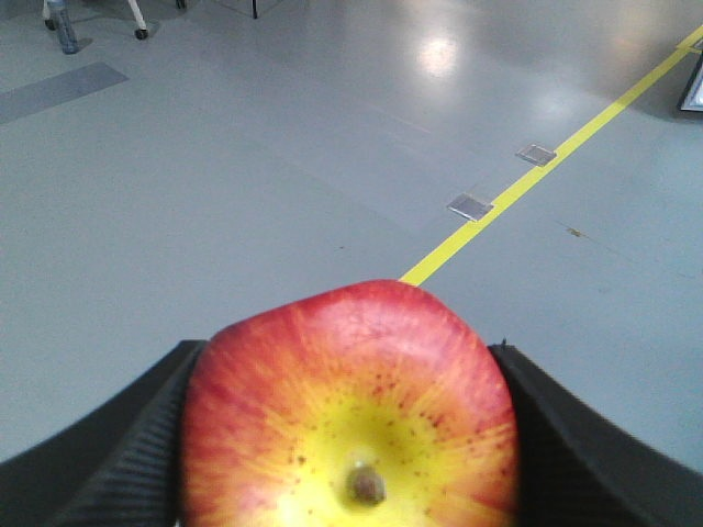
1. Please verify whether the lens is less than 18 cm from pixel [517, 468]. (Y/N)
Y
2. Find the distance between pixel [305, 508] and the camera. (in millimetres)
approximately 91 mm
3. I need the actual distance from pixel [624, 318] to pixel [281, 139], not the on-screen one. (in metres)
approximately 1.320 m
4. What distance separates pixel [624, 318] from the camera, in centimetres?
approximately 146.8 cm
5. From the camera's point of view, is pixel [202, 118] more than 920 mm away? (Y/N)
Y
